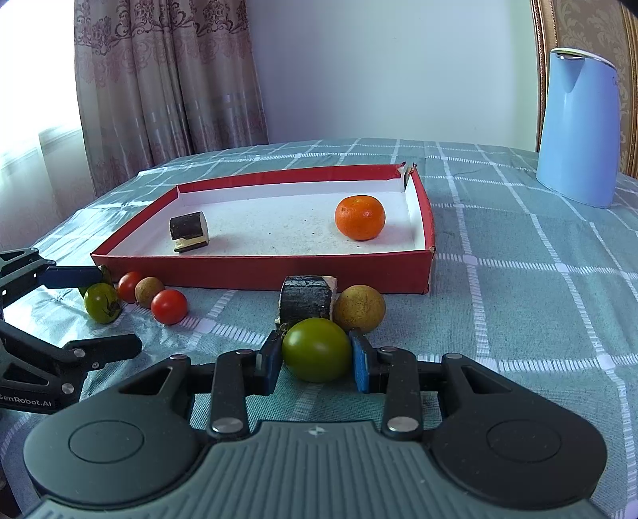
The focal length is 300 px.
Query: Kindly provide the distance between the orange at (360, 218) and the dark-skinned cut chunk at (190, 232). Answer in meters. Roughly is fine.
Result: around 0.16m
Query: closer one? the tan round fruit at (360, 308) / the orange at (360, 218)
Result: the tan round fruit
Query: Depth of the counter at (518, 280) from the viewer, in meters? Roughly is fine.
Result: around 0.19m
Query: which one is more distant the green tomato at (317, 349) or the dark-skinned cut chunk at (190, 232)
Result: the dark-skinned cut chunk
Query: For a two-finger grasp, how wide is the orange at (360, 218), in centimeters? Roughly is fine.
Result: around 4cm
